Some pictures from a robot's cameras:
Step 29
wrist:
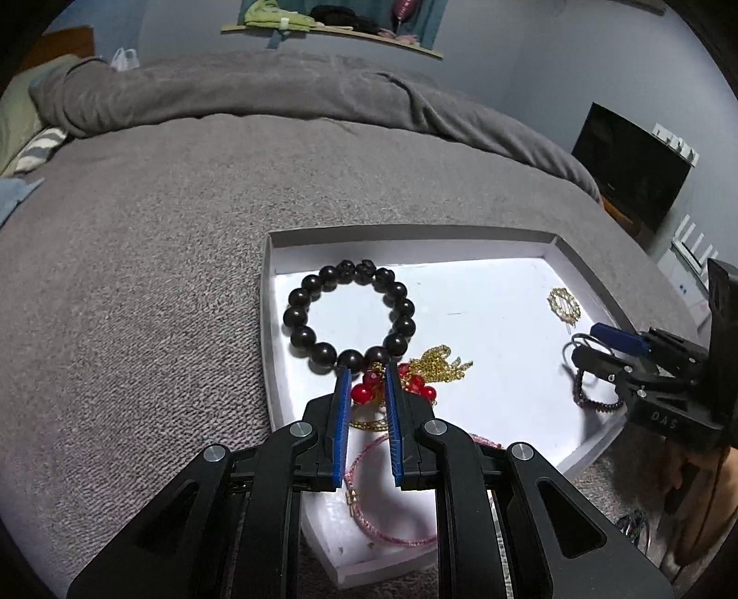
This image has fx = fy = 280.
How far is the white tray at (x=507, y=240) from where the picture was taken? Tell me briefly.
I'd estimate 24.3 centimeters.

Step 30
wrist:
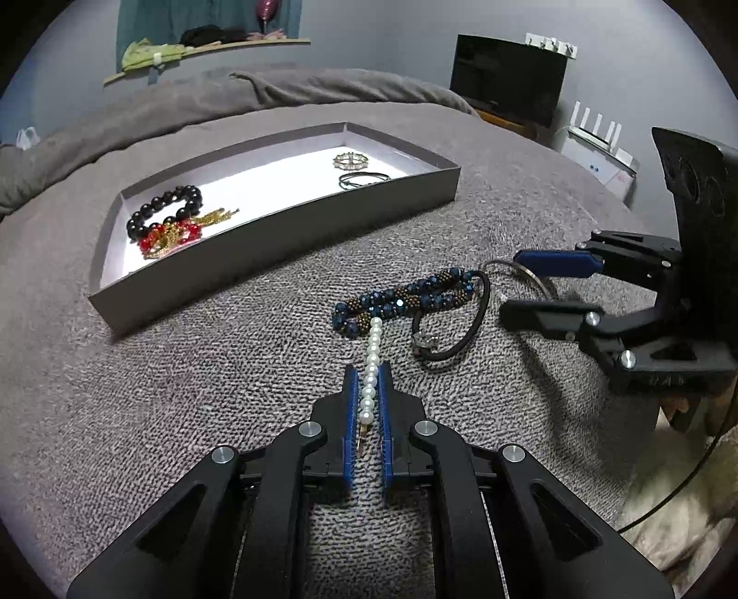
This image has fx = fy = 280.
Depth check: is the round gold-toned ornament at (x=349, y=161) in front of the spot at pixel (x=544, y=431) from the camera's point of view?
nope

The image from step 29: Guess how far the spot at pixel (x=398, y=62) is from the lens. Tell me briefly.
Roughly 154.7 centimeters.

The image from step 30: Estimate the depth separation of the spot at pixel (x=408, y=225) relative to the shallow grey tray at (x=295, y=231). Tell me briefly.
The spot at pixel (x=408, y=225) is 4.2 centimeters farther back.

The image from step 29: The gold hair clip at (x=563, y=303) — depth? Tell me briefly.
It's about 22.9 centimeters away.

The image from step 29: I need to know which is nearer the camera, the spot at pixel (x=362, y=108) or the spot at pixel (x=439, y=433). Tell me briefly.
It's the spot at pixel (x=439, y=433).

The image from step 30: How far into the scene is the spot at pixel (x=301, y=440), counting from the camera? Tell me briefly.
Looks like 7.2 centimeters.

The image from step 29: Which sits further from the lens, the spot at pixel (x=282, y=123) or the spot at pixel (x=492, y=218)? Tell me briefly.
The more distant is the spot at pixel (x=282, y=123).

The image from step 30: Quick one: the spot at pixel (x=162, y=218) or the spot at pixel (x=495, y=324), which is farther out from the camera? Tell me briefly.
That's the spot at pixel (x=162, y=218).

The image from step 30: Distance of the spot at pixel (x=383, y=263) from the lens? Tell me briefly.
Its depth is about 17.3 centimeters.

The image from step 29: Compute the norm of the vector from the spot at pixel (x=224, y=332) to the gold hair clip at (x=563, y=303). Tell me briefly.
28.5 centimeters or so.

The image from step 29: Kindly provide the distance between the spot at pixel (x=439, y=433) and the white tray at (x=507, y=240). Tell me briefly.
~22.8 centimeters

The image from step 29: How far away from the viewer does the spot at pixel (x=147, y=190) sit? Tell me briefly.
Approximately 23.3 centimeters.

